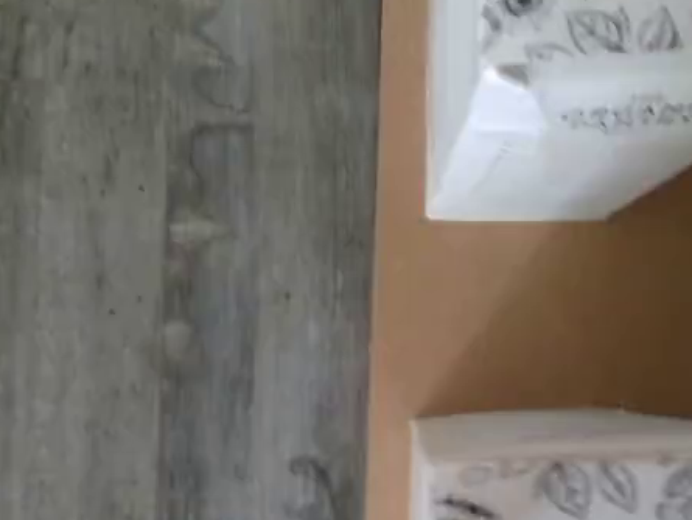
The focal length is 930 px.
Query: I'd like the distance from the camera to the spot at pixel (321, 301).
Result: 41.3 cm.
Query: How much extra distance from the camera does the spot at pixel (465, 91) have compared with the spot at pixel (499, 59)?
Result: 3.0 cm.
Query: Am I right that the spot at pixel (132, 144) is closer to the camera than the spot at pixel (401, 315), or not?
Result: No.
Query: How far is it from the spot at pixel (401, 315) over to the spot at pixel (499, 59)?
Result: 18.7 cm.
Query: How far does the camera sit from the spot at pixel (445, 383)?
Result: 33.9 cm.
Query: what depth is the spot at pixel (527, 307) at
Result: 34.1 cm.
